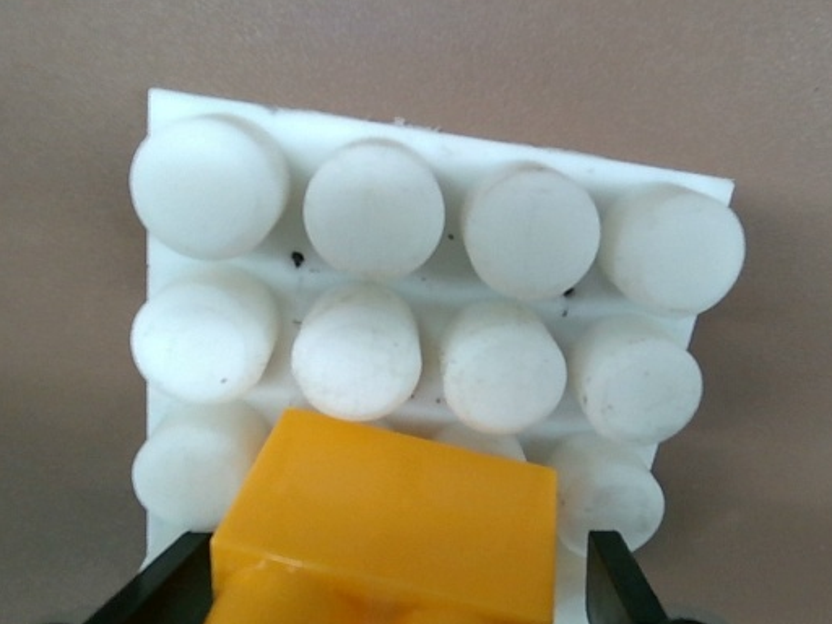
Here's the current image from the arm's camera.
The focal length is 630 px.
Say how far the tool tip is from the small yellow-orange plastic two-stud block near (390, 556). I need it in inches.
~2.1 inches
